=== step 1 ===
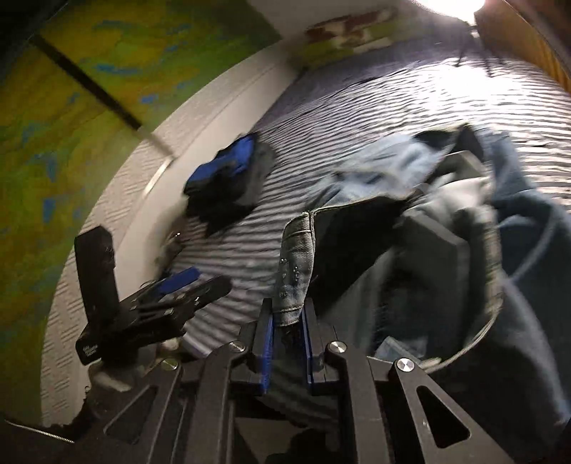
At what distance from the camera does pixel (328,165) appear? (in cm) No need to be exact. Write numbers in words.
Forty-four centimetres
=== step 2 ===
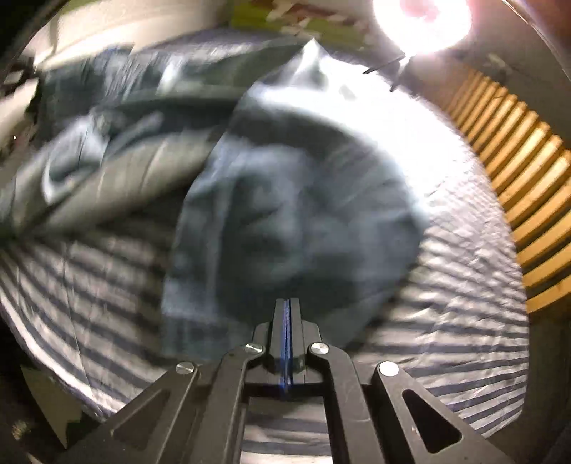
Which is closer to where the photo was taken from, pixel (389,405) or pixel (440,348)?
Pixel (389,405)
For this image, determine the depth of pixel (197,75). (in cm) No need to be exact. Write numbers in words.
Twenty-three centimetres
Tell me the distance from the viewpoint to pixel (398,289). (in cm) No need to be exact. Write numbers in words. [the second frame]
Twenty-one centimetres
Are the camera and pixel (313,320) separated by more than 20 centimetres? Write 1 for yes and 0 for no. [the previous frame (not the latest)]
0
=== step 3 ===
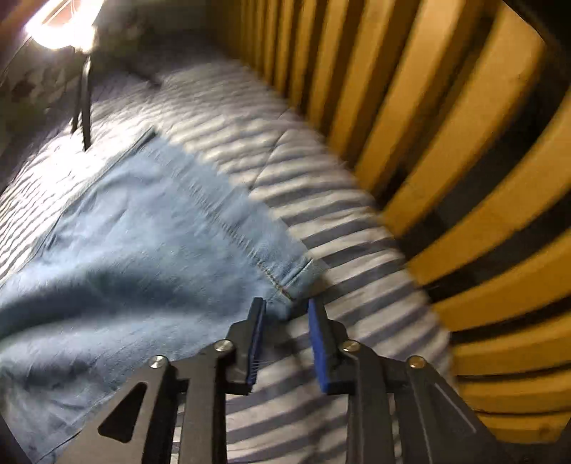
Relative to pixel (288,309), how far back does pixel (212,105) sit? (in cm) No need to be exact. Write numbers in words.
Eleven centimetres
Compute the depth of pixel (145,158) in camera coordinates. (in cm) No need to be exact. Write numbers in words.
Nineteen centimetres
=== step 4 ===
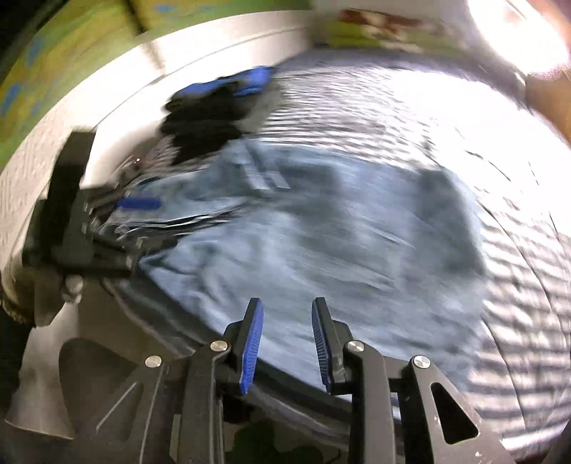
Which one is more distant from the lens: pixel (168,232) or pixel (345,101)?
Pixel (345,101)
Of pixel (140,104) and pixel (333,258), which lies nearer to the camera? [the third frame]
Pixel (333,258)
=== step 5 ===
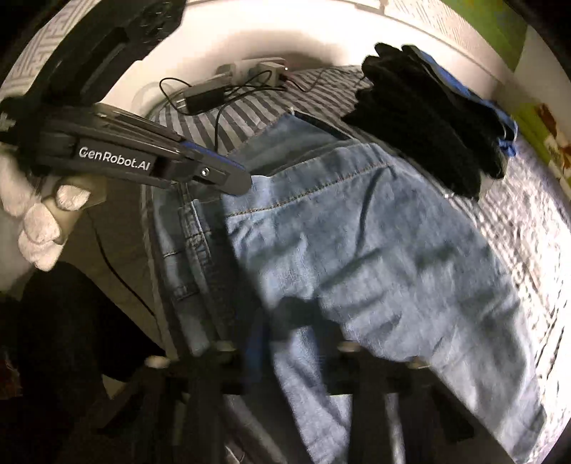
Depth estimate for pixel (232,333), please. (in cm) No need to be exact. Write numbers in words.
Thirteen centimetres
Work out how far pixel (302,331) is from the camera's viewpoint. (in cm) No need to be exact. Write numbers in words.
Twelve centimetres
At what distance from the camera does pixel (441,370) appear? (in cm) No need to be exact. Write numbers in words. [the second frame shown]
Seventeen centimetres
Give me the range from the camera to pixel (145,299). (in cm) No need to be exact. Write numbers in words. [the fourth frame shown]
Twenty-three centimetres
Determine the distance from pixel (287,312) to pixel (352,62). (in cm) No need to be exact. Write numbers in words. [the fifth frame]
Sixty-seven centimetres
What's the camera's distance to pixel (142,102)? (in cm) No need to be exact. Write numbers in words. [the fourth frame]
Fifty centimetres
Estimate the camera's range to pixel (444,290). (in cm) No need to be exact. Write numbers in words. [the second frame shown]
Twenty-one centimetres
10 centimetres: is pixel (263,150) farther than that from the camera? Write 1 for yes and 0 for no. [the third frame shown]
1
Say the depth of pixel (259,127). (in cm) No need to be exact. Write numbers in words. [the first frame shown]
Ninety-five centimetres
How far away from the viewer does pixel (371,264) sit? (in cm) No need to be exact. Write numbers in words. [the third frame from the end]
Seventeen centimetres
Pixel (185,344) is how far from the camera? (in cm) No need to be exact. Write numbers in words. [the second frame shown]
Fourteen centimetres
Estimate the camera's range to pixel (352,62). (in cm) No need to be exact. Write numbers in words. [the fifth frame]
Forty-five centimetres
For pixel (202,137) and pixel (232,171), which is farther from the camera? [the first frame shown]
Pixel (202,137)
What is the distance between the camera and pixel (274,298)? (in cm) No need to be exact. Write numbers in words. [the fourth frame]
Eighteen centimetres
